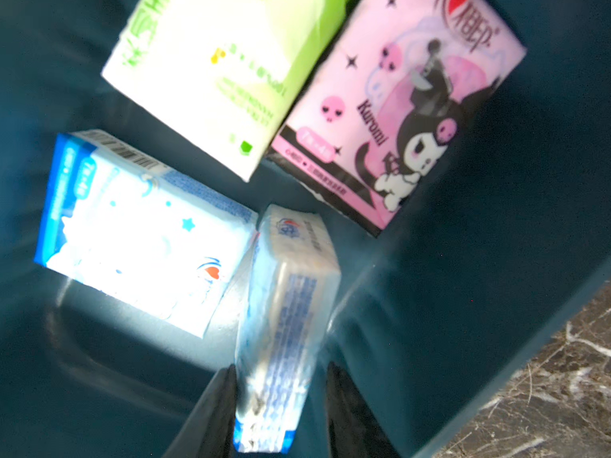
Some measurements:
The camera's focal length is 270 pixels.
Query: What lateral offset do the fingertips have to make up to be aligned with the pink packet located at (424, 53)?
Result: Right: 4.2 centimeters
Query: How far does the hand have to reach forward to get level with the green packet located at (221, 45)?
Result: 2.6 centimeters
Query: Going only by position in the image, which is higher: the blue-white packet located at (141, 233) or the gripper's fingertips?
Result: The blue-white packet located at (141, 233)
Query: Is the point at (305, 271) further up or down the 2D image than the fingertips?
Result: Up
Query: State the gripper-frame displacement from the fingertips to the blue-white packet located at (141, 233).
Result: Left: 5.0 centimeters, then up: 4.1 centimeters, then forward: 2.3 centimeters
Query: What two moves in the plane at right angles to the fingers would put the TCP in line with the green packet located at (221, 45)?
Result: Left: 1.7 centimeters, then up: 9.6 centimeters
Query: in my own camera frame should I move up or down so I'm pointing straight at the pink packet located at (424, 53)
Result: Up
